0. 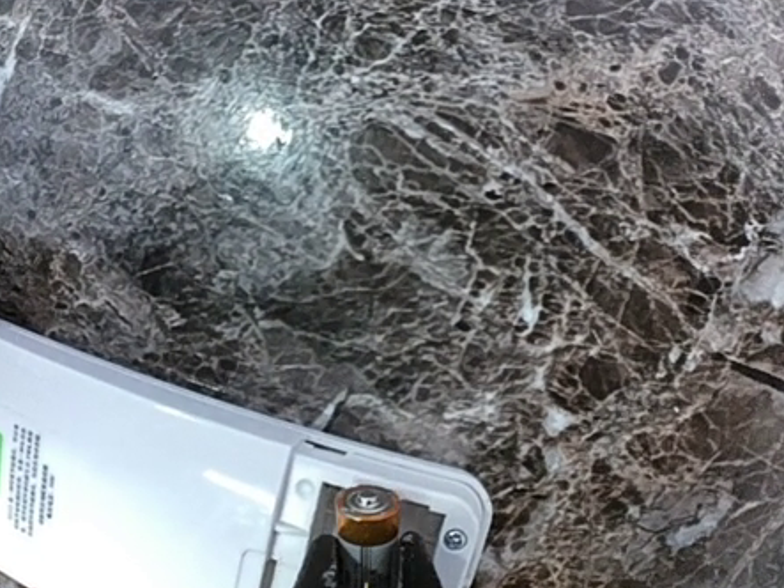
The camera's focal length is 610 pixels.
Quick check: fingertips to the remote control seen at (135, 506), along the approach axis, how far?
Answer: 9 millimeters
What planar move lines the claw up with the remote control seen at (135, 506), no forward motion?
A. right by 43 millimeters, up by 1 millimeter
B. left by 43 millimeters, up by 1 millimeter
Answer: B
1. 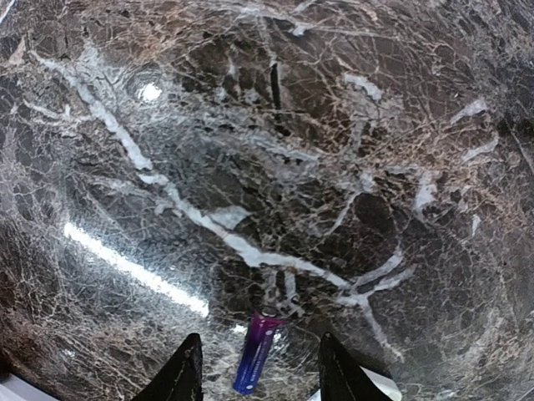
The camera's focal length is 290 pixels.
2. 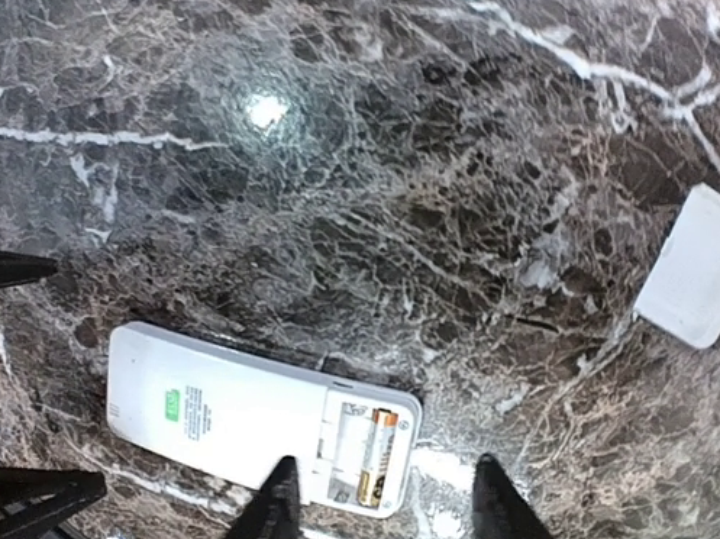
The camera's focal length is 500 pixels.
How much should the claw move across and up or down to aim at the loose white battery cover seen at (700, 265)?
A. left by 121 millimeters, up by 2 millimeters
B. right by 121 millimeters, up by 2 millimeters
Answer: B
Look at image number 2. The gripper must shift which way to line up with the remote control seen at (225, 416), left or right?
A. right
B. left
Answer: B
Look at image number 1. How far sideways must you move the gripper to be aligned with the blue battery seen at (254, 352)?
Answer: left by 2 millimeters
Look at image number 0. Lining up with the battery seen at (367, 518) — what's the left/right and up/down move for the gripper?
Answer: right by 0 millimeters, up by 12 millimeters
